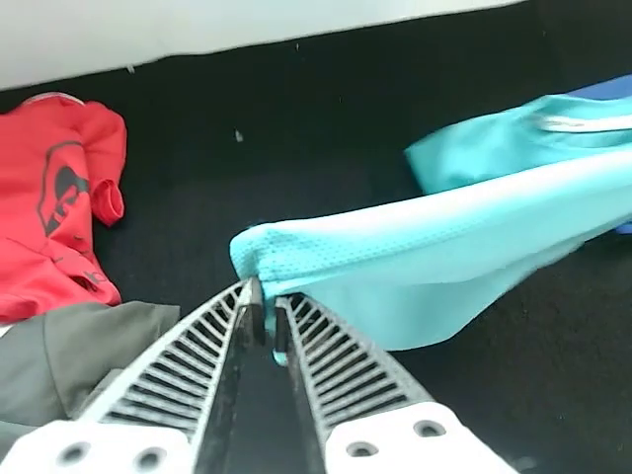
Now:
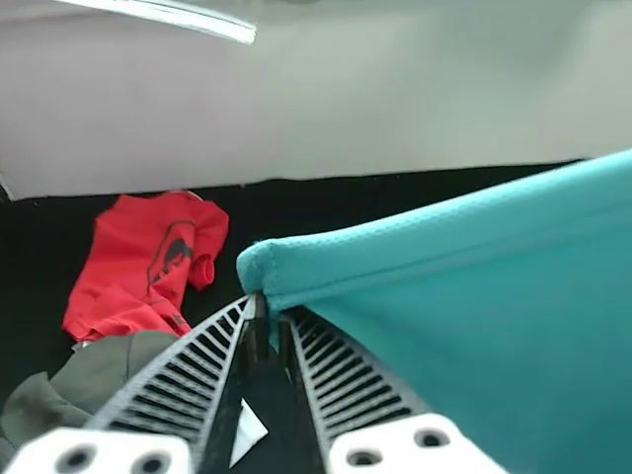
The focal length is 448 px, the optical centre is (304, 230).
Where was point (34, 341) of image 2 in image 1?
out of view
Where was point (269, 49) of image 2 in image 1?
out of view
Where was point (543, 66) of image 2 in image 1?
out of view
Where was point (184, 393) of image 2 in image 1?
on the gripper
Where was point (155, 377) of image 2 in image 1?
on the gripper
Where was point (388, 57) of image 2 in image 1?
out of view
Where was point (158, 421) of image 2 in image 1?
on the gripper
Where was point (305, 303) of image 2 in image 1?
moved
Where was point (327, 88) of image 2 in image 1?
out of view
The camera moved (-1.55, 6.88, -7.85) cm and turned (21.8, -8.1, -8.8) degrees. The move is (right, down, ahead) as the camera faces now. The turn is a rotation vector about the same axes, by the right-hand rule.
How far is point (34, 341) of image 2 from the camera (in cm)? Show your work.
Match in image 1: out of view, so can't triangulate
Depth ≈ 48.4 cm
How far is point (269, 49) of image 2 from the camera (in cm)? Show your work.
Match in image 1: out of view, so can't triangulate
Depth ≈ 47.5 cm
